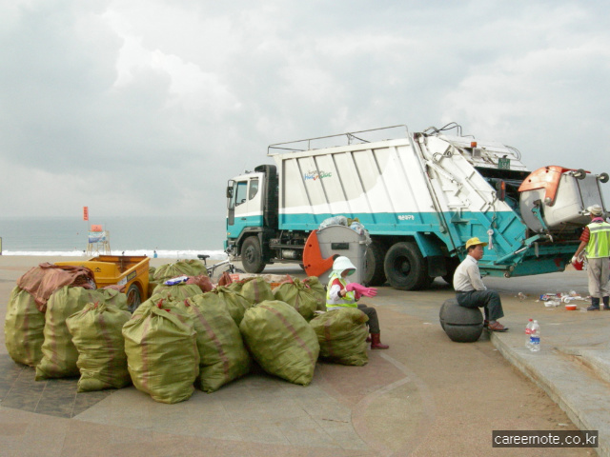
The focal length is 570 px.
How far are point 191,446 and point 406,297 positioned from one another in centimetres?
772

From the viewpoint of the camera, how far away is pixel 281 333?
5262 millimetres

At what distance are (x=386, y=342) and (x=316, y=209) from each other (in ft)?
22.8

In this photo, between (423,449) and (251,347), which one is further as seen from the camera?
(251,347)

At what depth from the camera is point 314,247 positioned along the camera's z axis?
1112 centimetres

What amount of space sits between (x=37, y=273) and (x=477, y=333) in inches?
194

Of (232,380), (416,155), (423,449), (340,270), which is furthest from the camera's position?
(416,155)

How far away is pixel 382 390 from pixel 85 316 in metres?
2.69

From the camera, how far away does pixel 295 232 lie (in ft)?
47.6

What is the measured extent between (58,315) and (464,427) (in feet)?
12.0

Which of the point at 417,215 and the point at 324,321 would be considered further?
the point at 417,215

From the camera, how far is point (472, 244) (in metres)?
6.85

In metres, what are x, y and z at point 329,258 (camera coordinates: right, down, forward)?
(0.47, 0.58, 10.95)

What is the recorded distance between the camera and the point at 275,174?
50.2 ft

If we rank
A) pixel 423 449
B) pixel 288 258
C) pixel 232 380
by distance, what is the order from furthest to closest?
1. pixel 288 258
2. pixel 232 380
3. pixel 423 449

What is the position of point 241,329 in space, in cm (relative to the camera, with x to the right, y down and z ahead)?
(-59, 95, 533)

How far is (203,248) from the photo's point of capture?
46062 mm

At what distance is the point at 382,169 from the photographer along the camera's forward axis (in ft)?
39.7

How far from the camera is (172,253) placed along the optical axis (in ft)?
103

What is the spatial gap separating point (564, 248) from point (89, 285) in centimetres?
848

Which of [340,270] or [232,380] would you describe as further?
[340,270]

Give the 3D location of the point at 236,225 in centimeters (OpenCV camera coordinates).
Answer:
(-190, -9, 1588)

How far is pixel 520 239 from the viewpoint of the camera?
384 inches
